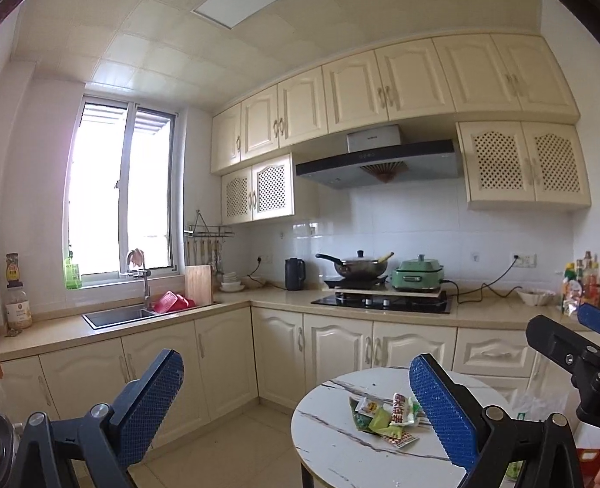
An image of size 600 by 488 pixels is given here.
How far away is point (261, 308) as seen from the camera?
1918mm

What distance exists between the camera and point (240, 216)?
97.21 inches

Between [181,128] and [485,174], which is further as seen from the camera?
[181,128]

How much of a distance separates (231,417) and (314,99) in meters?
2.31

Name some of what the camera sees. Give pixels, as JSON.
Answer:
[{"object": "wrappers", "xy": [386, 420]}]

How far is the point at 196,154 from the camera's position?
2286mm

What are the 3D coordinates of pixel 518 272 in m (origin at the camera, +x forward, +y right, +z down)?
(1.394, 1.436, 0.139)

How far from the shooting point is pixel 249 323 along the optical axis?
186.4 centimetres

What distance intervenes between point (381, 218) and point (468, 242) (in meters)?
0.69

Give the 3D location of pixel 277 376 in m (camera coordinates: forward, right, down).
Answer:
(1.831, -0.164, 0.944)

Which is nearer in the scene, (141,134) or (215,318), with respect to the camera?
(215,318)

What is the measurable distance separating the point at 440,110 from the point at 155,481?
2.49m

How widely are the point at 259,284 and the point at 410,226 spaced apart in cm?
138.6

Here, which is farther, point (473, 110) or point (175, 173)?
point (175, 173)

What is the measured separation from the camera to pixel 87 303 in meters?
1.37

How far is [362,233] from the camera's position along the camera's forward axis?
7.003 feet

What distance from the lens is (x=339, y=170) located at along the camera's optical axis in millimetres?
1749

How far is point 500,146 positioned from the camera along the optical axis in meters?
1.18
